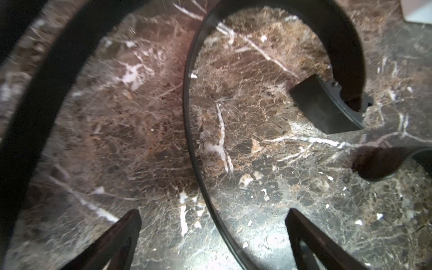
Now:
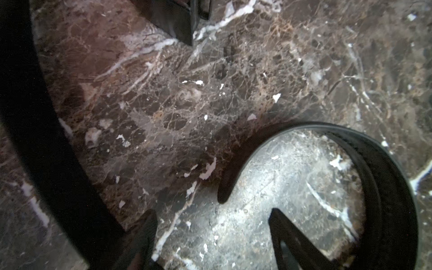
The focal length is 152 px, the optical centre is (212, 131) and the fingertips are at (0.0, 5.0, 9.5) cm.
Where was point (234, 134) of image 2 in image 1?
[343, 230]
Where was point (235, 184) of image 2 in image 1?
out of view
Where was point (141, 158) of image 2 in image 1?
[273, 215]
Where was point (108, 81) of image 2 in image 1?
[271, 146]
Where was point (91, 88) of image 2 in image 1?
[258, 145]
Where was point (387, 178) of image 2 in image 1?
out of view
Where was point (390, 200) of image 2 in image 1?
out of view
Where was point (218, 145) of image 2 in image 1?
[330, 233]
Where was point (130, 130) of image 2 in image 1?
[272, 189]
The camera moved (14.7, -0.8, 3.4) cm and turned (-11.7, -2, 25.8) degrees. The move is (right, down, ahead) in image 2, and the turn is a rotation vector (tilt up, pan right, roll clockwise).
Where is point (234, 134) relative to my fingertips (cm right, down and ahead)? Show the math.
Same point in image 1: (343, 230)
Lens distortion: small
Without the rotation = (343, 230) rotated by (11.7, 2, -25.8) degrees = (366, 131)
Shift in x = 366 - 234 = 132 px
Pixels from centre = 366 - 212 = 154 px
Depth = (focal length * move right - pixels from centre * move ahead) / shift = (152 * 14.7 - 154 * 3.4) / 132 = (2234.4 - 523.6) / 132 = 1710.8 / 132 = 13.0 cm
Right of the camera = (x - centre x) * depth / focal length = (234 - 212) * 13.0 / 152 = 1.9 cm
Down from the camera = (y - centre y) * depth / focal length = (134 - 131) * 13.0 / 152 = 0.3 cm
Offset = (right, down, depth) - fingertips = (1.9, 0.3, 13.0) - (0.0, 5.0, 9.5) = (1.9, -4.7, 3.5) cm
Between the fingers? no
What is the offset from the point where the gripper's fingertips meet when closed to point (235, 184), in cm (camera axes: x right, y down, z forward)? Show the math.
Same point in image 1: out of view, so can't triangulate
Depth by eye ~ 12.0 cm
Right of the camera ~ 1.8 cm
Down from the camera ~ 3.9 cm
Offset = (right, down, depth) - fingertips = (1.8, 3.9, 12.0) - (0.0, 5.0, 9.5) = (1.8, -1.1, 2.5) cm
Between the fingers? no
